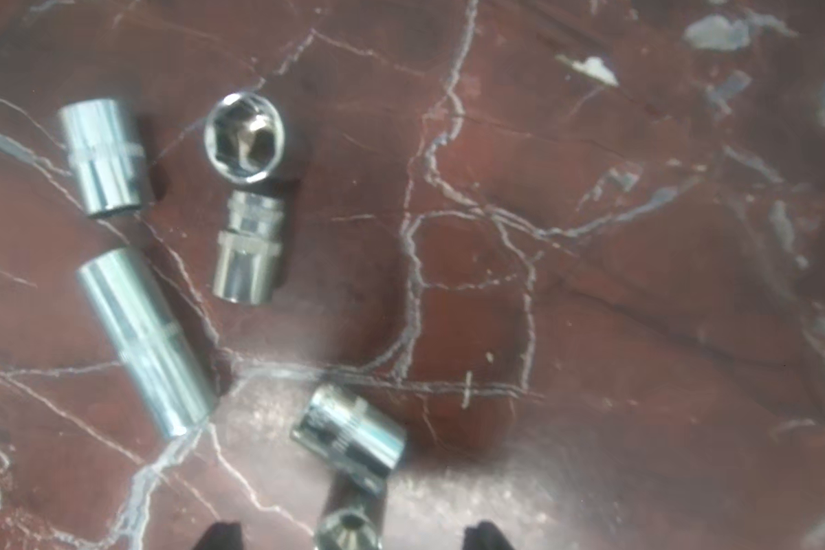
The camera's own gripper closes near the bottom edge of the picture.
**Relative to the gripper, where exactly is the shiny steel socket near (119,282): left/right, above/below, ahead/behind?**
Go 2 in left, 1 in up and 2 in forward.

